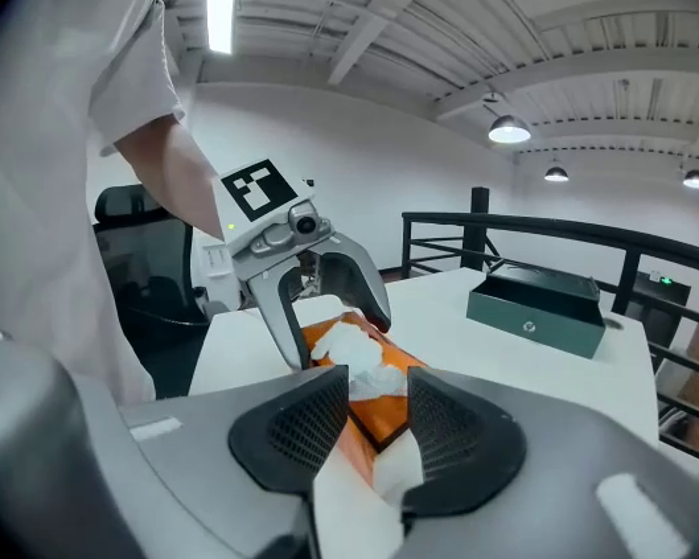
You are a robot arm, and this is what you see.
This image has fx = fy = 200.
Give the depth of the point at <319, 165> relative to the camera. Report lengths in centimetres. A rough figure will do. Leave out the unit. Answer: 233
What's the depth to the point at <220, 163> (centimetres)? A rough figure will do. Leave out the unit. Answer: 198
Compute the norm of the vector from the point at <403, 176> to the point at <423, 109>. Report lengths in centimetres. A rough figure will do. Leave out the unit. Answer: 125
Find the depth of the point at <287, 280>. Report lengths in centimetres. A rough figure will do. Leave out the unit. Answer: 18
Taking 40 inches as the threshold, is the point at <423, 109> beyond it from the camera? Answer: Yes.
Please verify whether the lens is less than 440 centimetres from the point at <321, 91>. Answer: Yes.
